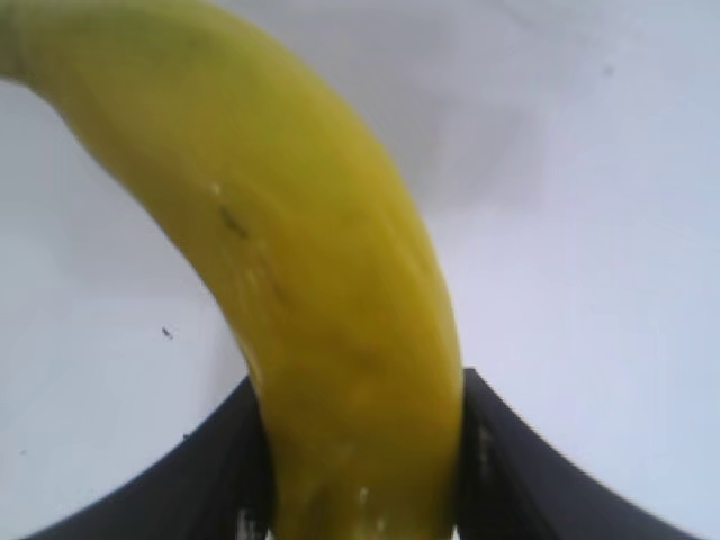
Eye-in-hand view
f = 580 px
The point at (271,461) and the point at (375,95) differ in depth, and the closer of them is the point at (271,461).
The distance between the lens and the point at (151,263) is 6.1 inches.
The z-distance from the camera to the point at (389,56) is 5.7 inches.
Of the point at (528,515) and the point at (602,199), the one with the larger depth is the point at (602,199).
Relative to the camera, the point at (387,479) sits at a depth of 3.7 inches.
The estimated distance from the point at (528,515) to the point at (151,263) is 4.6 inches.
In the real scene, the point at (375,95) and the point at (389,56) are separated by 0.4 inches, point to point.
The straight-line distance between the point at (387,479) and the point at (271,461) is 0.8 inches.
